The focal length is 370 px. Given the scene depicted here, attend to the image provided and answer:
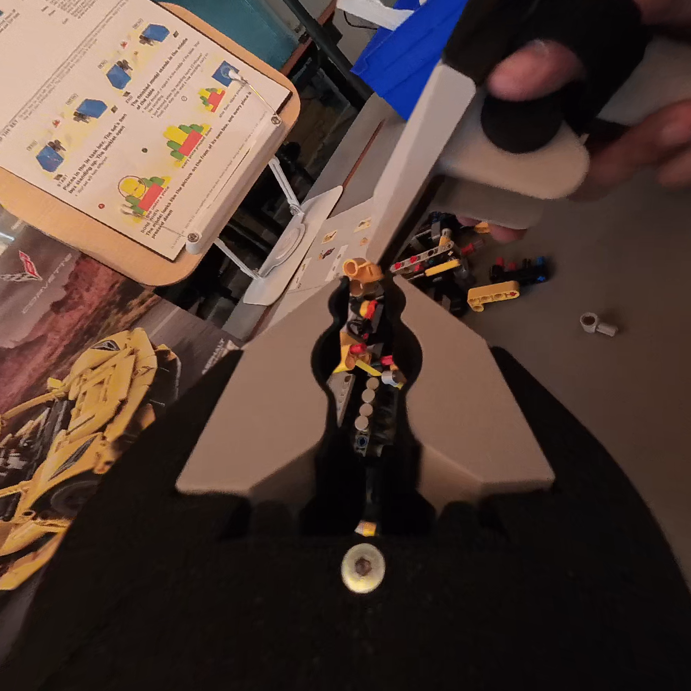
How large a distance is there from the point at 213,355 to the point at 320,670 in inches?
18.31

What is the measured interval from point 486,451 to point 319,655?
1.61 inches

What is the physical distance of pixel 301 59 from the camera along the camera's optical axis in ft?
5.756

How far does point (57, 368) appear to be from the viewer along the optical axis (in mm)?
403

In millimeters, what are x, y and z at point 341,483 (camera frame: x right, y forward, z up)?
(-1, 221, -78)

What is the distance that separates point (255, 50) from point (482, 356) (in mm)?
5145

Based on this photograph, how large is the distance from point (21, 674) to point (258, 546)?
2.9 cm

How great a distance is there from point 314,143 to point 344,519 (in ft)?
13.989

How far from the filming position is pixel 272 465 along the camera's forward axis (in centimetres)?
7.0

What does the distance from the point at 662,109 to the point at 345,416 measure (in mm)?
196

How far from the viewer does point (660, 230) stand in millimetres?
165

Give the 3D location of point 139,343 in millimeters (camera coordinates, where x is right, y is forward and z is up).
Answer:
(-230, 438, 5)

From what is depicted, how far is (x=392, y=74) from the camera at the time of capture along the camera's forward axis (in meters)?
0.432

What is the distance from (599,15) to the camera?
0.091 meters

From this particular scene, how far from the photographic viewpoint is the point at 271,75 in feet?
1.587

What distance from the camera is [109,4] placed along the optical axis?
1.491 feet

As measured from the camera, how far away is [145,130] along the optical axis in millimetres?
457

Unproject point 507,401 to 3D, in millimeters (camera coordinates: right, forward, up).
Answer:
(35, 79, -12)
